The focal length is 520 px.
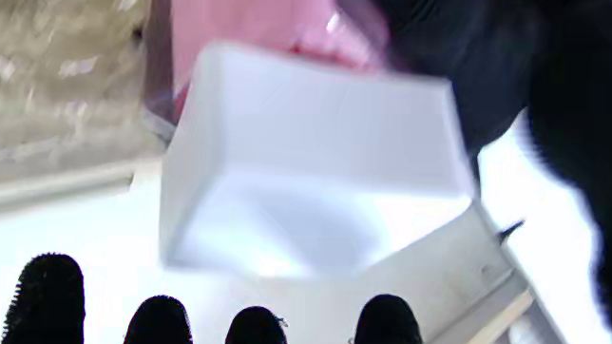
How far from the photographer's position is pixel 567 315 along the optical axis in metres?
1.12

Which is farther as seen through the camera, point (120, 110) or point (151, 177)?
point (151, 177)

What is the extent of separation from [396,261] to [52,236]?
1.814ft

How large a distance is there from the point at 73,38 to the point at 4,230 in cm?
33.2

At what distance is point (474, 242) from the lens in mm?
1072

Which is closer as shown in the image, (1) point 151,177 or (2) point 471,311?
(1) point 151,177

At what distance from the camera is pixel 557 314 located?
1.12 meters

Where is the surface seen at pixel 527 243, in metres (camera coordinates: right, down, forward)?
(0.485, 0.158, 1.171)

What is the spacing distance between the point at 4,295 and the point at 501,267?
2.981 ft

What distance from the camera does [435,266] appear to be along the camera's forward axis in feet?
3.12

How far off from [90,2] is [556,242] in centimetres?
111.4

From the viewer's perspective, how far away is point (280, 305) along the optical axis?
0.72 metres

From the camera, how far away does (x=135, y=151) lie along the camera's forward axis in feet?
1.82

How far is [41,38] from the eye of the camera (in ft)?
1.03

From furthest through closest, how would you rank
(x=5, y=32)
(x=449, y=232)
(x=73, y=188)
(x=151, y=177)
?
(x=449, y=232), (x=151, y=177), (x=73, y=188), (x=5, y=32)

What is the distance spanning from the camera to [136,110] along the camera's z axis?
0.46m

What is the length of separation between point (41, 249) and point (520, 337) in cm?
85.5

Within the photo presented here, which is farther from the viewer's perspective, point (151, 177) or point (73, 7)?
point (151, 177)

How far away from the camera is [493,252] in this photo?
109.9 centimetres

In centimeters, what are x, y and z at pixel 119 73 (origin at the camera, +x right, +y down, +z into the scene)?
(-14.3, -7.5, 39.1)

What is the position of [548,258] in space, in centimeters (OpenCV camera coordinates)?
(52.6, 18.8, 116.3)

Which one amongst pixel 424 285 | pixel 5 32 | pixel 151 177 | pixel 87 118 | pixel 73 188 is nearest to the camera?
pixel 5 32

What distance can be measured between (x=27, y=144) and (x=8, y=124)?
48 millimetres
